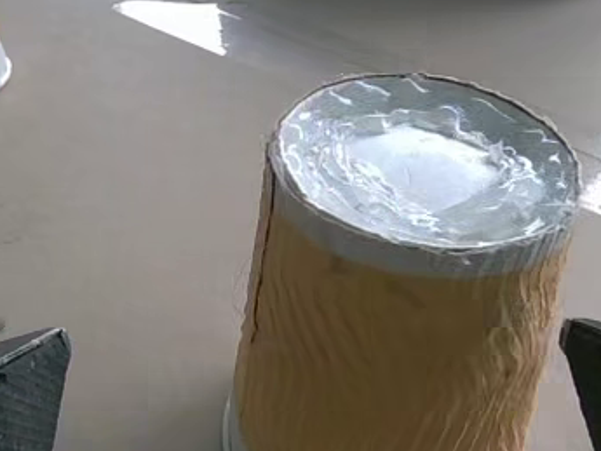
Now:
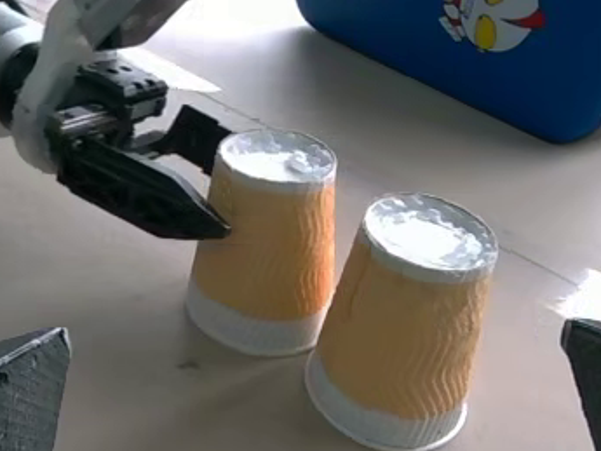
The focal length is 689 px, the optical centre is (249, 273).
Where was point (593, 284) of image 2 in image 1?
out of view
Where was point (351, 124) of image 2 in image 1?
out of view
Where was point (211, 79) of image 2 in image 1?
out of view
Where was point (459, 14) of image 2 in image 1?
out of view
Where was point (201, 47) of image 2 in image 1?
out of view
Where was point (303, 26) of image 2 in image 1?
out of view
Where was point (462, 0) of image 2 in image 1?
out of view
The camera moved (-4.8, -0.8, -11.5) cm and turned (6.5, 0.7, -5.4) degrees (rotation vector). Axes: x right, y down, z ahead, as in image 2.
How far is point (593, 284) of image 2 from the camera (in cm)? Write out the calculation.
In image 1: out of view, so can't triangulate
Estimated depth ≈ 38.9 cm
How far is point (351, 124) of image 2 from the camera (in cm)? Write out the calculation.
In image 1: out of view, so can't triangulate
Estimated depth ≈ 53.7 cm
